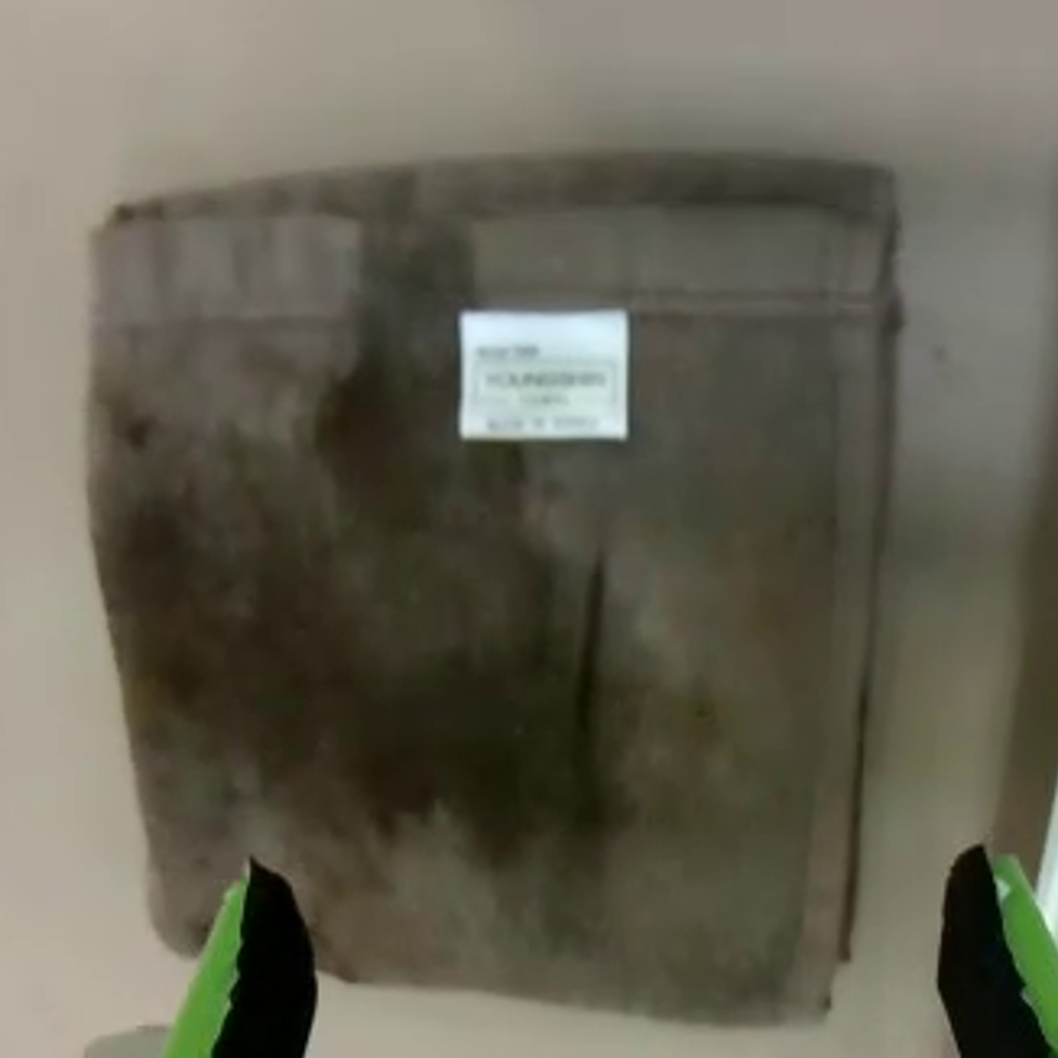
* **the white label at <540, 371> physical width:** 3 cm
